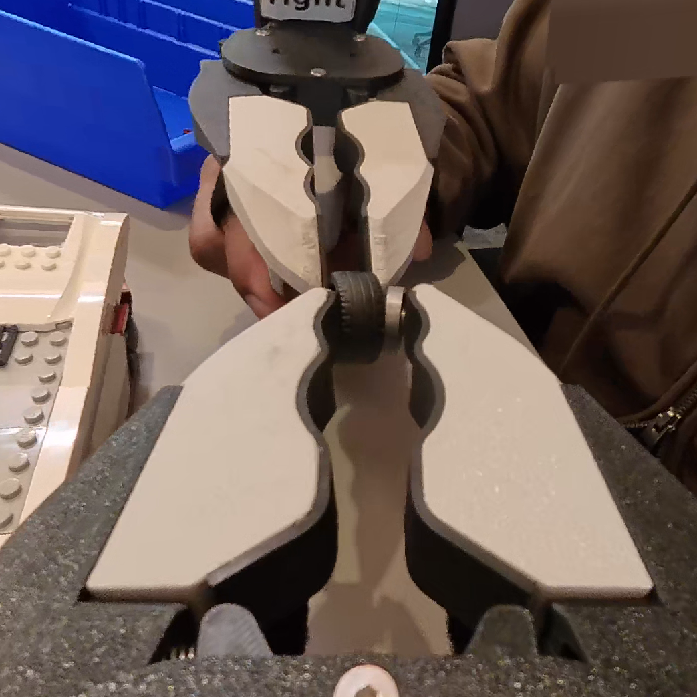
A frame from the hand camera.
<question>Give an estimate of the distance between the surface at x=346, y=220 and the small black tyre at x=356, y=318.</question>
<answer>Approximately 11.4 cm</answer>
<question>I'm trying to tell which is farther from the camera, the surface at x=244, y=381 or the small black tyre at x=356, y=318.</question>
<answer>The small black tyre at x=356, y=318</answer>
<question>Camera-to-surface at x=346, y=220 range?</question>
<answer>Approximately 23.2 cm</answer>
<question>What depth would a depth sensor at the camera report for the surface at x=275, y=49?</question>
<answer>Approximately 21.1 cm</answer>
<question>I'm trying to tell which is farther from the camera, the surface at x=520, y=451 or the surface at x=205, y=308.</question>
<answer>The surface at x=205, y=308</answer>
